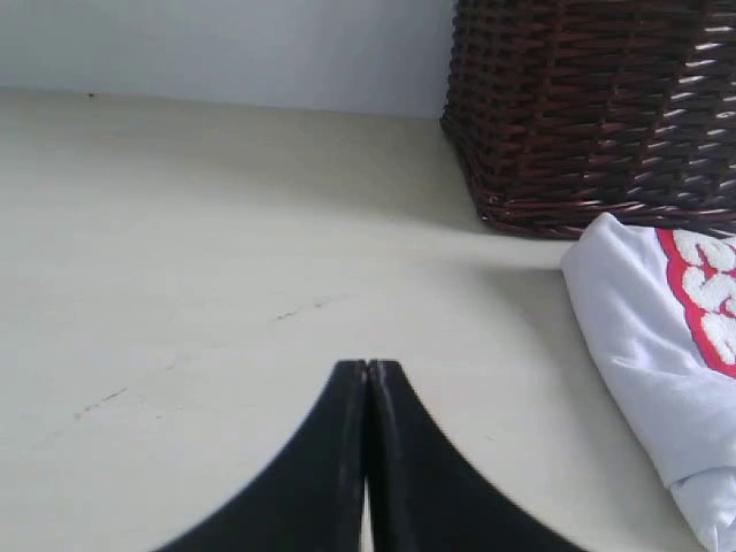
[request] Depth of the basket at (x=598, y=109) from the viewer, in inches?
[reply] 15.5 in from the camera.
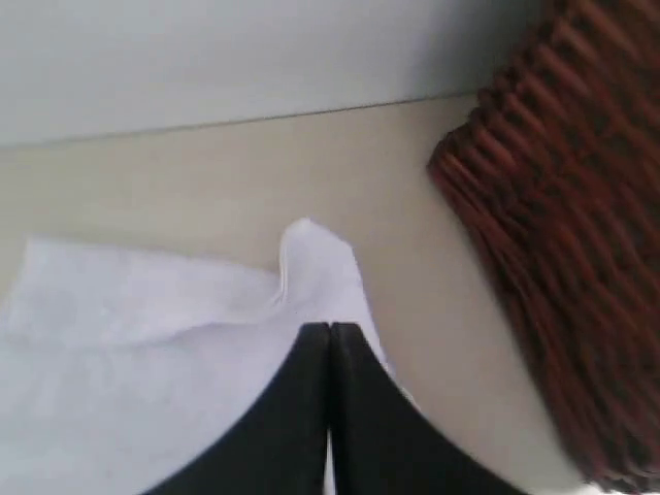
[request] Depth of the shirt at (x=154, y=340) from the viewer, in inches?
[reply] 9.7 in from the camera.
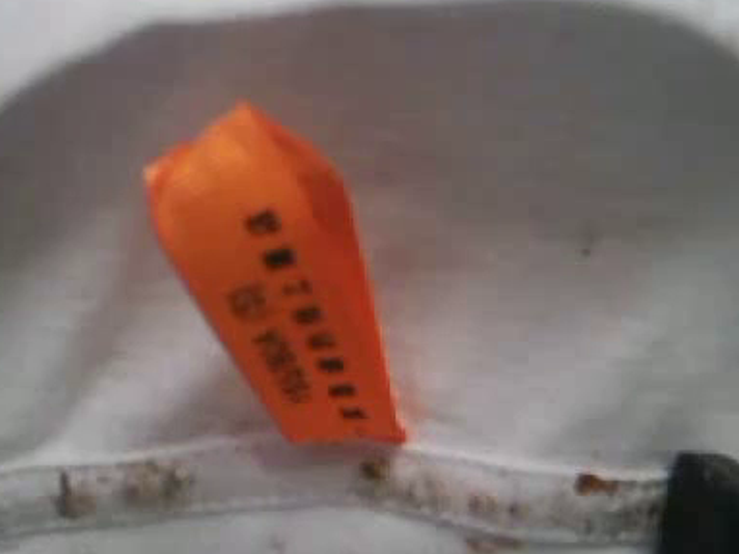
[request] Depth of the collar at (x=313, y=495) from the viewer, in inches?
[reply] 4.7 in from the camera.
